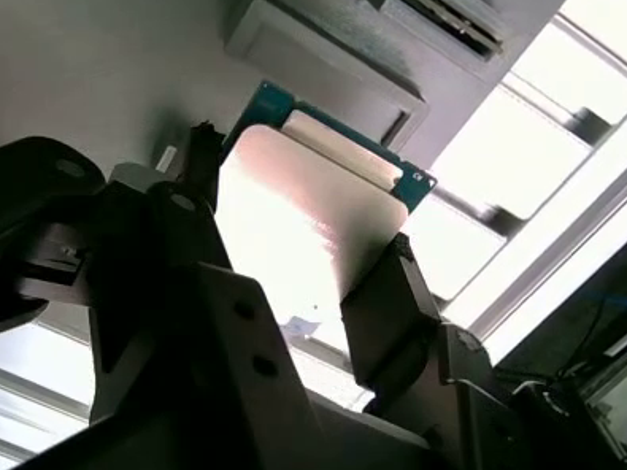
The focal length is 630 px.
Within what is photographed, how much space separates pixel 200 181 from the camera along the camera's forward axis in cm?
13.1

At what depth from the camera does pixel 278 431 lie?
7.3cm

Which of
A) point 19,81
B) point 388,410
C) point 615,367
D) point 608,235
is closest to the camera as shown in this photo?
point 388,410

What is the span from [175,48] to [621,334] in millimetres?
1090

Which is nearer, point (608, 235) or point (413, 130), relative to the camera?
point (413, 130)

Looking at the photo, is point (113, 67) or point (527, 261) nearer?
point (113, 67)

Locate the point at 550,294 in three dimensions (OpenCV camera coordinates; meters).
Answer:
(0.086, 0.022, 0.240)

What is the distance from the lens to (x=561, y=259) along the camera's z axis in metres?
0.233

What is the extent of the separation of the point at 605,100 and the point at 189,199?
147 mm

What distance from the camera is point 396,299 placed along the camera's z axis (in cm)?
14.3

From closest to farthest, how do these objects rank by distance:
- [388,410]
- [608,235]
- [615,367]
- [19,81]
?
[388,410], [19,81], [608,235], [615,367]

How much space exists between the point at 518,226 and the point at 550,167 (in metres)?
0.023

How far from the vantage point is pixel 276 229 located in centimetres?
14.9

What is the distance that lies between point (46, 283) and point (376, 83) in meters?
0.107

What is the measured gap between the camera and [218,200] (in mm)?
143

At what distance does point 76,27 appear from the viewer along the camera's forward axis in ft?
0.561

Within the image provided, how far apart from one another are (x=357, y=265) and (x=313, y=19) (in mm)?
70

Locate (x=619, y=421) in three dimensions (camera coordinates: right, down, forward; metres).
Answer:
(0.599, 0.368, 1.296)

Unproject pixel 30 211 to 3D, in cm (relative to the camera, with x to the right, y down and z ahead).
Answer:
(-4.5, -0.4, 9.5)

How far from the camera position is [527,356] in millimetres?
1380

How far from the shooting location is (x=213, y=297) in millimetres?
88

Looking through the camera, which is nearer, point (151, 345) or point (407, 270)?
point (151, 345)

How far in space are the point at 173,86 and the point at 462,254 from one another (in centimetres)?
11.7
